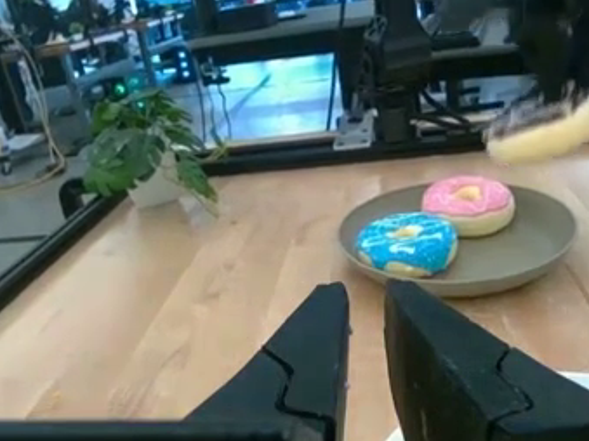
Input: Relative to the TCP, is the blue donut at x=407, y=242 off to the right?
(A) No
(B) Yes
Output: B
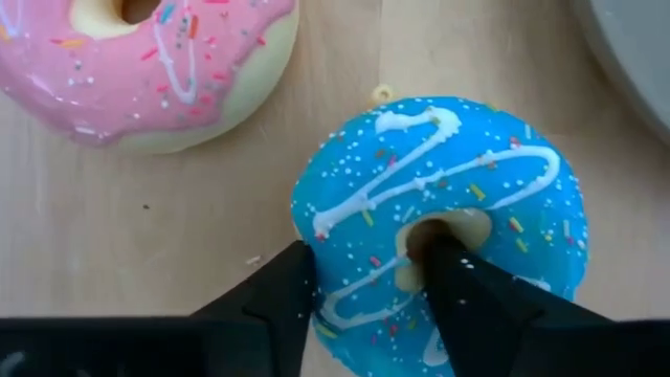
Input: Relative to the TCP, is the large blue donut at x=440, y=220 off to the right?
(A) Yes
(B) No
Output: A
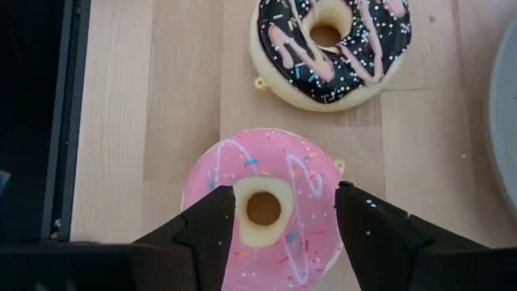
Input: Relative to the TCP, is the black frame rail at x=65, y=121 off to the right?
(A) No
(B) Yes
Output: A
